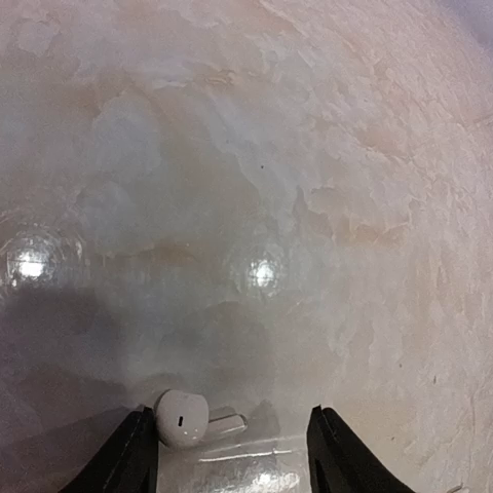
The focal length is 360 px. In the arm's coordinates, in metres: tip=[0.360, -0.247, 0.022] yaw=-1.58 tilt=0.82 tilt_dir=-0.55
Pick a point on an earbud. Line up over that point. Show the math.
Earbud: at (183, 421)
Spot straight below the gripper: (214, 418)
Gap right in the picture: about -0.011 m
Gap up in the picture: about 0.001 m
Picture right, in the arm's axes = (cos(yaw), sin(yaw)) = (cos(-1.58), sin(-1.58)) = (-0.009, -1.000)
Picture up, in the arm's axes = (-sin(yaw), cos(yaw)) = (1.000, -0.009)
Move = gap right * picture right + gap up * picture up = -0.011 * (-0.009, -1.000) + 0.001 * (1.000, -0.009) = (0.001, 0.011) m
New position = tip + move = (0.360, -0.247) + (0.001, 0.011) = (0.361, -0.236) m
Distance to move = sqrt(0.001^2 + 0.011^2) = 0.011 m
Lined up before moving (within 0.02 m)? 0.011 < 0.02, so yes
